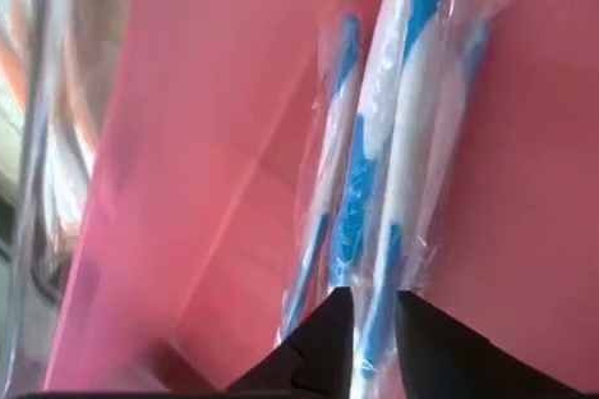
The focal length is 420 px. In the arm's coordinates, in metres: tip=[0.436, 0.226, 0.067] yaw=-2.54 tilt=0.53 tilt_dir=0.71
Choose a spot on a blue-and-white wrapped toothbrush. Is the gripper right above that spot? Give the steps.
Blue-and-white wrapped toothbrush: pixel (401, 192)
Going straight down, the gripper lands at: (405, 270)
Gap right in the image: about -0.001 m
Gap up in the image: about 0.026 m
Image right, in the arm's axes = (cos(yaw), sin(yaw)) = (cos(-2.54), sin(-2.54)) = (-0.824, -0.566)
Image up, in the arm's axes = (-sin(yaw), cos(yaw)) = (0.566, -0.824)
Move = gap right * image right + gap up * image up = -0.001 * (-0.824, -0.566) + 0.026 * (0.566, -0.824) = (0.016, -0.021) m
Target = tip + move = (0.436, 0.226) + (0.016, -0.021) = (0.452, 0.205) m
Distance to move = sqrt(0.016^2 + (-0.021)^2) = 0.026 m
Lined up (within 0.02 m)? 0.026 >= 0.02, so no
